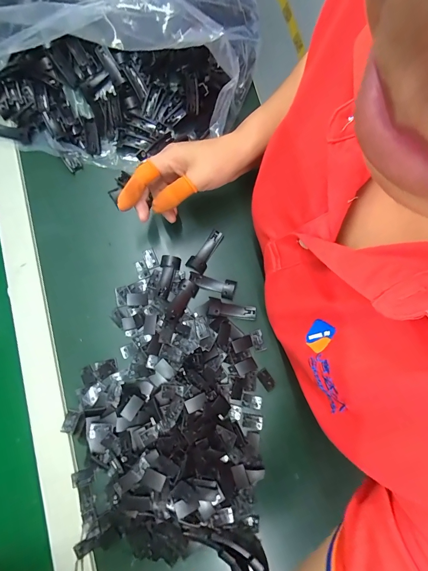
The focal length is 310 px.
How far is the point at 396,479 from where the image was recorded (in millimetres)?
158

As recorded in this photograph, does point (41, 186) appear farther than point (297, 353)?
Yes

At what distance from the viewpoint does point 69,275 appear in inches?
16.24

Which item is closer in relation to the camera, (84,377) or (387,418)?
(387,418)

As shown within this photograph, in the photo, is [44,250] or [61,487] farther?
[44,250]

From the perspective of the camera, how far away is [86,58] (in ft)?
1.444

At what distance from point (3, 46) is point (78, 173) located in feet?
0.472

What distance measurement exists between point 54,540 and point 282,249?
414mm

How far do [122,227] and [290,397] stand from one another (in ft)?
1.046

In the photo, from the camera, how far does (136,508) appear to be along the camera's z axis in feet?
1.093

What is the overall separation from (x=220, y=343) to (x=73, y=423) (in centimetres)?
19.5

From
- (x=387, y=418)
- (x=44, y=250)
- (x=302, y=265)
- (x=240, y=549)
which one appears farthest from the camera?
(x=44, y=250)

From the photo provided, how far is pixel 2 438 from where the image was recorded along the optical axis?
1.465 feet

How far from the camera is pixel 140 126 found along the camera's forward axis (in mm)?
426

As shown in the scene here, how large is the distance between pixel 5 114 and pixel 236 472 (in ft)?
1.803

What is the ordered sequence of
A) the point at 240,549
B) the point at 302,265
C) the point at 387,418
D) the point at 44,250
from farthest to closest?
the point at 44,250 → the point at 240,549 → the point at 302,265 → the point at 387,418

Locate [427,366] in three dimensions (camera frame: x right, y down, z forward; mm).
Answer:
(113, 43, 163)

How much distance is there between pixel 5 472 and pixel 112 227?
14.43 inches

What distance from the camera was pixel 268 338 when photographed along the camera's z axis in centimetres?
39.1

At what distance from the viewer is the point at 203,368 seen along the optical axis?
37.2 cm

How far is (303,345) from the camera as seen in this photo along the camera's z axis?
256 millimetres

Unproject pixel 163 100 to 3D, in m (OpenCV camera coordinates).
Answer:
(-0.071, -0.260, 0.435)

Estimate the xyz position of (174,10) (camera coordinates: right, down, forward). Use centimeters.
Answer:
(-4.2, -28.9, 32.4)
